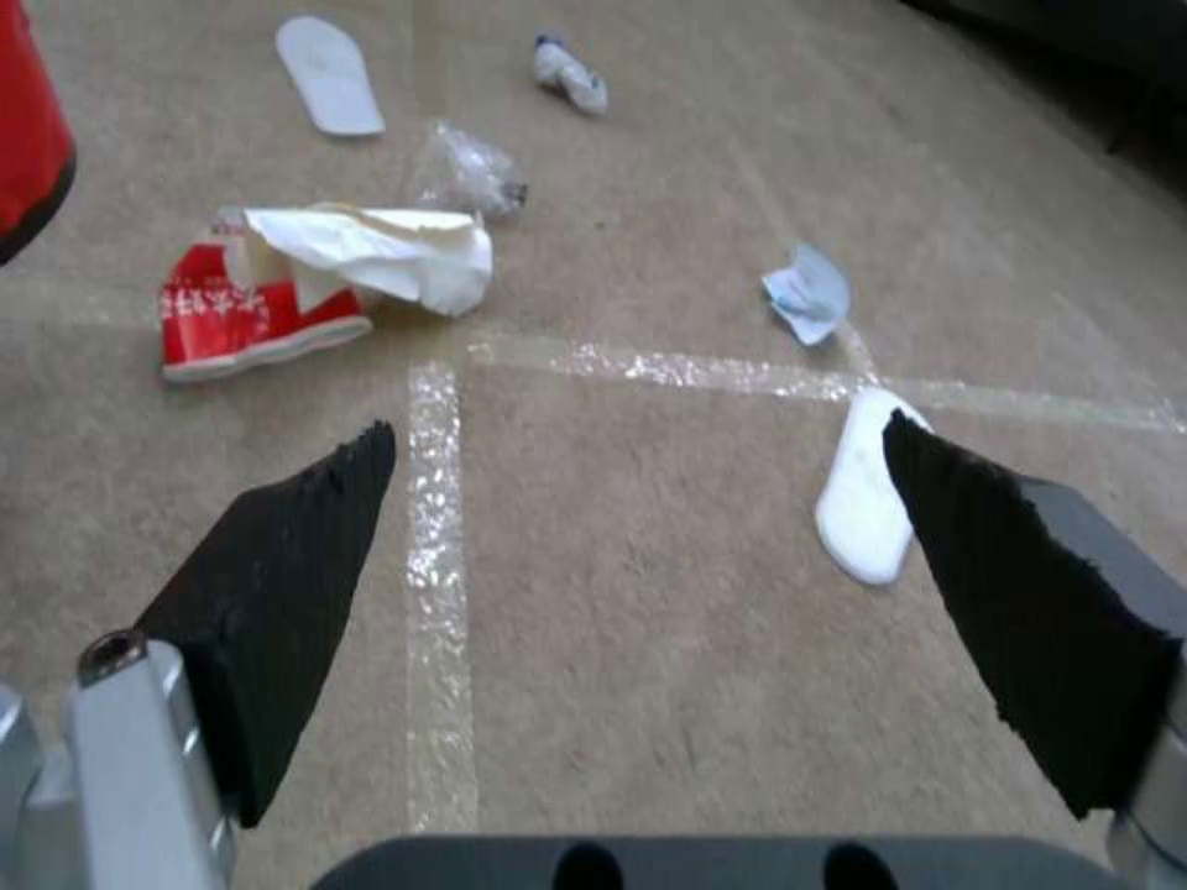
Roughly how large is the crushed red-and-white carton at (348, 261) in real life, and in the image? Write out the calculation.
True span ≈ 28.0 cm
Opposite edges: (160, 308), (482, 229)
Span in pixels = sqrt((482 - 160)^2 + (308 - 229)^2) = 332 px
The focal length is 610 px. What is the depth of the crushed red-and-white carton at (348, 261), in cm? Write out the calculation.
Distance = focal length * true span / span in pixels = 610 * 28.0 / 332 = 51.4 cm
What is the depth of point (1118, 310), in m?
1.142
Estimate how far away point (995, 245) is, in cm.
116.9
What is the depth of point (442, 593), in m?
0.436
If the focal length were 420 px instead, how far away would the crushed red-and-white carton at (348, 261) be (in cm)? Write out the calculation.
Distance = focal length * true span / span in pixels = 420 * 28.0 / 332 = 35.4 cm
